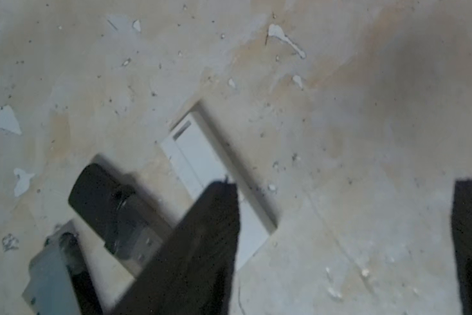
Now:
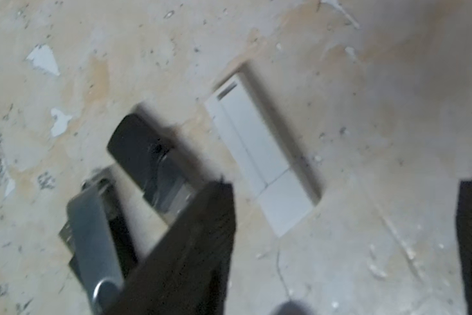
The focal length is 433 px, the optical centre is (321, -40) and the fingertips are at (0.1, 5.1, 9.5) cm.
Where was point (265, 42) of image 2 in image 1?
[218, 79]
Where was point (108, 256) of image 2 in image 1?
[72, 312]
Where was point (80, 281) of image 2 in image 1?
out of view
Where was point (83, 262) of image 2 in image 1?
out of view
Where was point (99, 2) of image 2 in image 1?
[59, 57]
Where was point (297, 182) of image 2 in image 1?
[253, 213]
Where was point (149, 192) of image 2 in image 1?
[110, 241]
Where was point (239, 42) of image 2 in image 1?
[193, 82]
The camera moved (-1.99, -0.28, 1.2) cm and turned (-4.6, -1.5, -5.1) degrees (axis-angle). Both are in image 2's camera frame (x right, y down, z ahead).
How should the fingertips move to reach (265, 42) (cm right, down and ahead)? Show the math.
Same point in image 1: (218, 79)
Lens distortion: small
Corrected for the turn = (218, 79) rotated by (4.6, 1.5, 5.1) degrees = (223, 33)
Shift in x = 223 - 265 = -42 px
Pixels from centre = 223 - 321 = -98 px
Depth = (focal length × move right - pixels from centre × move ahead) / shift = (433 × (-1.99) - (-98) × 1.2) / (-42) = (-861.67 - (-117.6)) / (-42) = -744.07 / (-42) = 17.7 cm
Right of the camera ≈ -2.3 cm
Down from the camera ≈ 3.1 cm
Offset = (right, down, depth) - fingertips = (-2.3, 3.1, 17.7) - (0.1, 5.1, 9.5) = (-2.4, -2.0, 8.2) cm
Between the fingers? no
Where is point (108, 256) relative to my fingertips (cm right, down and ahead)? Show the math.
Same point in image 1: (72, 312)
Lens distortion: small
Corrected for the turn = (72, 312) rotated by (4.6, 1.5, 5.1) degrees = (74, 232)
Shift in x = 74 - 108 = -34 px
Pixels from centre = 74 - 321 = -247 px
Depth = (focal length × move right - pixels from centre × move ahead) / shift = (433 × (-1.99) - (-247) × 1.2) / (-34) = (-861.67 - (-296.4)) / (-34) = -565.27 / (-34) = 16.6 cm
Right of the camera ≈ -8.2 cm
Down from the camera ≈ 10.6 cm
Offset = (right, down, depth) - fingertips = (-8.2, 10.6, 16.6) - (0.1, 5.1, 9.5) = (-8.3, 5.5, 7.1) cm
Between the fingers? no
